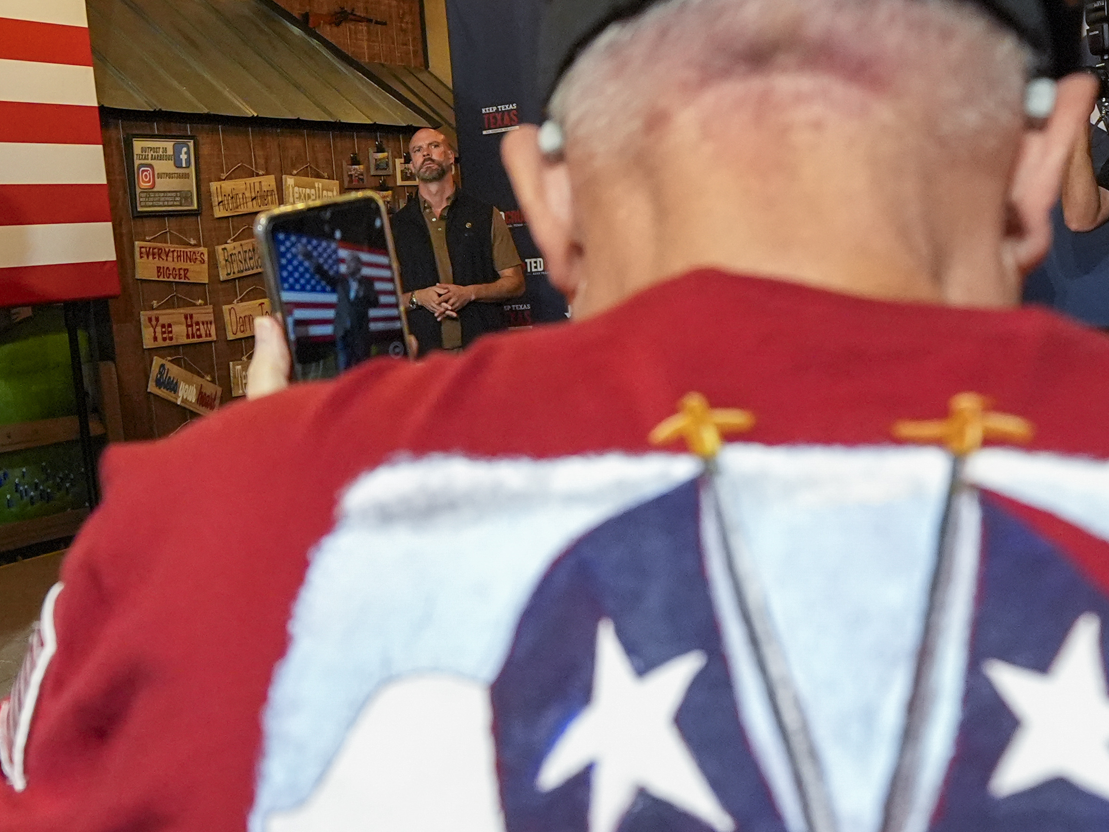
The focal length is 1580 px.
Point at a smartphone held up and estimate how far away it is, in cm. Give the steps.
Pixel: (332, 284)
Edges: (311, 203), (353, 362)
Span in the image = √((353 − 311)² + (362 − 203)²) = 164 px
Real span ≈ 13.0 cm
Depth = focal length × real span / span in the image = 1580 × 13.0 / 164 = 125.2 cm
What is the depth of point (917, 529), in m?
0.795
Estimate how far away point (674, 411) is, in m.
0.825
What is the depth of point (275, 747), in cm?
83.5
